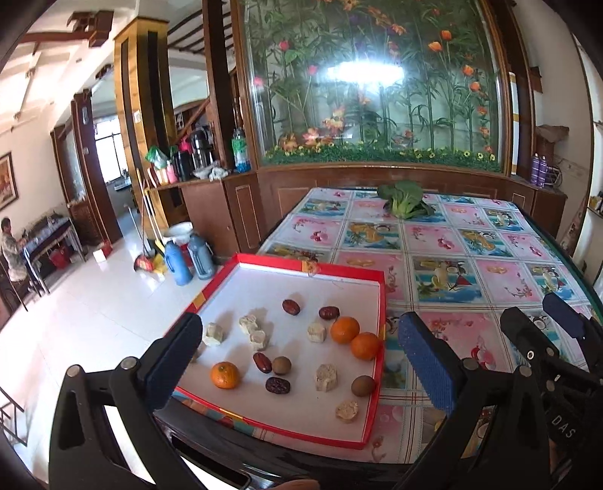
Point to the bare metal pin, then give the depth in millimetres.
Can't see any bare metal pin
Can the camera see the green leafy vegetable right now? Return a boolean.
True
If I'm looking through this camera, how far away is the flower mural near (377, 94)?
1100 mm
